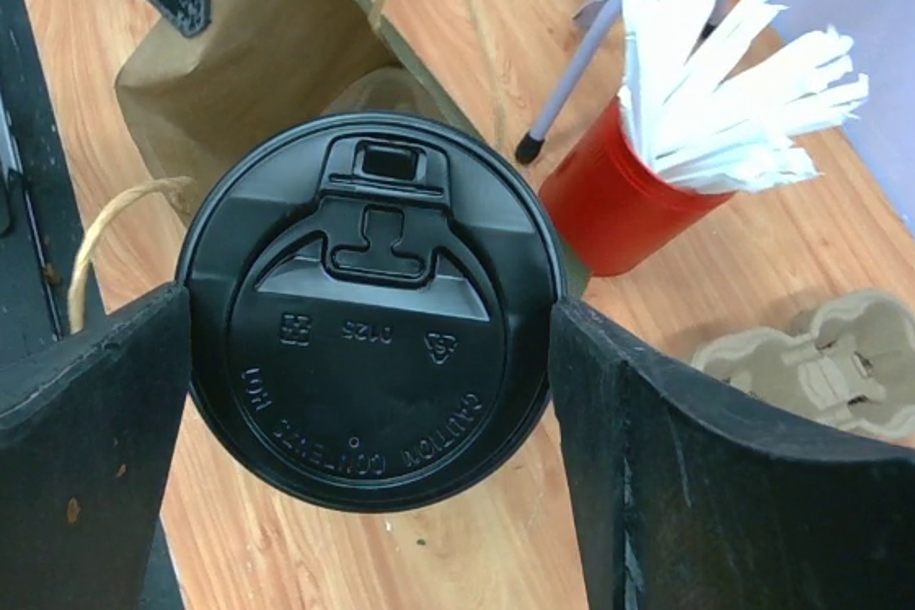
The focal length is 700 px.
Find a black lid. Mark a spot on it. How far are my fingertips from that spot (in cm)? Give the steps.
Where the fingertips would meet: pixel (369, 304), depth ≈ 14.9 cm
Black lid: pixel (371, 305), depth ≈ 14.0 cm
Ahead = object depth − fingertip depth = 14.0 − 14.9 = -0.9 cm
Right of the fingertips ≈ 0.1 cm
Down from the fingertips ≈ -0.1 cm
Total distance = √(ahead² + right² + down²) = √((-0.9)² + 0.1² + (-0.1)²) = 0.9 cm
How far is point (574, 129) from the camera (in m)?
0.640
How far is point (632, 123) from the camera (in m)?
0.457
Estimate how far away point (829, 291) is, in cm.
62.2
